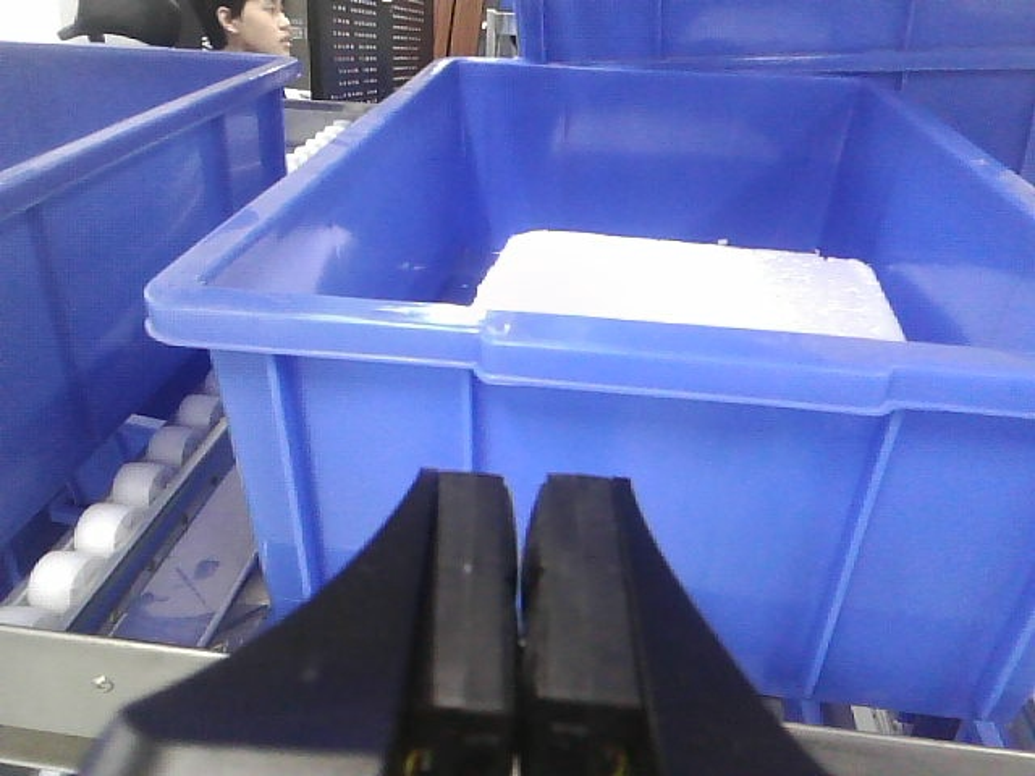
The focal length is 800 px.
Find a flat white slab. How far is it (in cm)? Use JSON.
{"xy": [696, 283], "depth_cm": 49.6}
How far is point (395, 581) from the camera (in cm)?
8.6
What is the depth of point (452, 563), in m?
0.092
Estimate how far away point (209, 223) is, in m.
0.566
